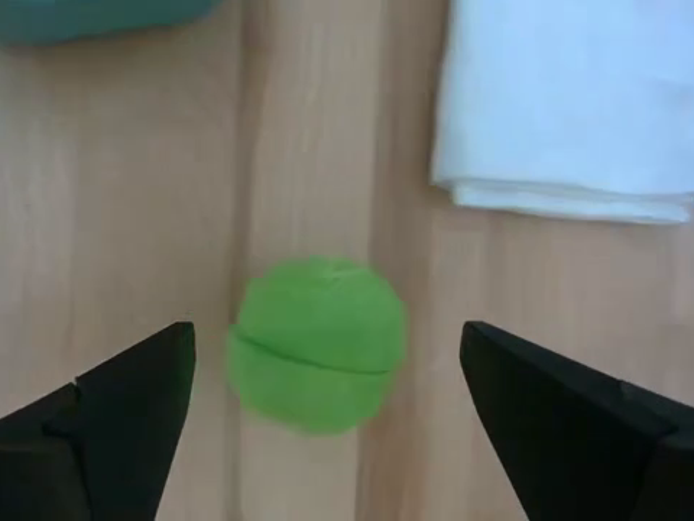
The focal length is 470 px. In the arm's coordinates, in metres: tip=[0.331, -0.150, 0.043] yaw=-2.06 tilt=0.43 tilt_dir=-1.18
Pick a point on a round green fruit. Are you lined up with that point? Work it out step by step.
Round green fruit: pixel (317, 345)
Going straight down, the gripper lands at: (324, 342)
Gap right in the image ≈ -0.002 m
Gap up in the image ≈ -0.001 m
Image right, in the arm's axes = (cos(yaw), sin(yaw)) = (cos(-2.06), sin(-2.06)) = (-0.470, -0.883)
Image up, in the arm's axes = (-sin(yaw), cos(yaw)) = (0.883, -0.470)
Move = gap right × image right + gap up × image up = -0.002 × (-0.470, -0.883) + (-0.001) × (0.883, -0.470) = (0.000, 0.002) m
Goal = tip + move = (0.331, -0.150) + (0.000, 0.002) = (0.331, -0.148) m
Length of the move = √(0.000² + 0.002²) = 0.002 m
Lined up (within 0.02 m)? 0.002 < 0.02, so yes
